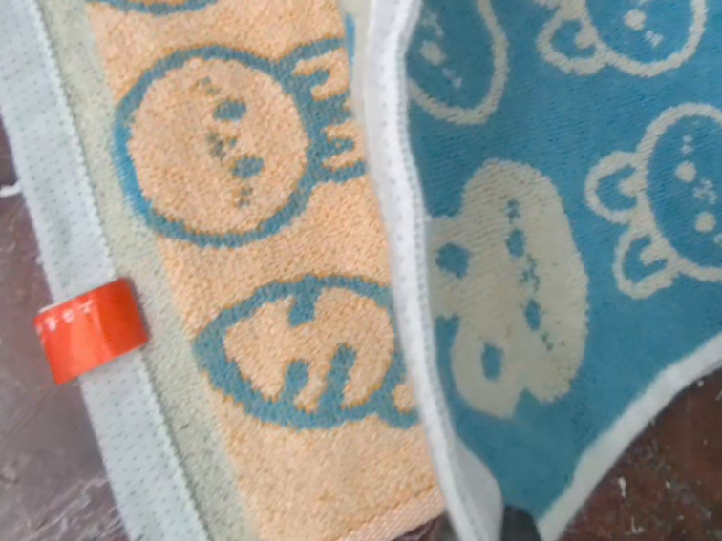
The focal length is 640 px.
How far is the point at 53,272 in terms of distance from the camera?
0.170m

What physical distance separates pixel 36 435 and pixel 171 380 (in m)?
0.029

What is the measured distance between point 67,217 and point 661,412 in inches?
6.40

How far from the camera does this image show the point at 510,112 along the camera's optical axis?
174 millimetres

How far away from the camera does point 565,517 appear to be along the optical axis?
0.172 meters

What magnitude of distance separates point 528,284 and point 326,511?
72 millimetres

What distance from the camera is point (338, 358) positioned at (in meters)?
0.171

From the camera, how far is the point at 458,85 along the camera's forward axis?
17.2 centimetres

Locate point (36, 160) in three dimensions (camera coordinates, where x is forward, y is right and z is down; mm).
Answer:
(170, -76, -26)

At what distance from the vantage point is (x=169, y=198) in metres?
0.170

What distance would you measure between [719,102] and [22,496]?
0.205m

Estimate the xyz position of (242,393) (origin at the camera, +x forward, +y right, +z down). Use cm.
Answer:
(17.0, -2.7, 2.7)

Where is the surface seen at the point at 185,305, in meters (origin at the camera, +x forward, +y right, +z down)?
(0.169, -0.040, 0.007)

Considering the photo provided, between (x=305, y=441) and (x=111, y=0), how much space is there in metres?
0.115

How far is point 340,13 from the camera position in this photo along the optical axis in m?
0.175

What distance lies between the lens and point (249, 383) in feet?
0.558

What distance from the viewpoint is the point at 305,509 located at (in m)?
0.171
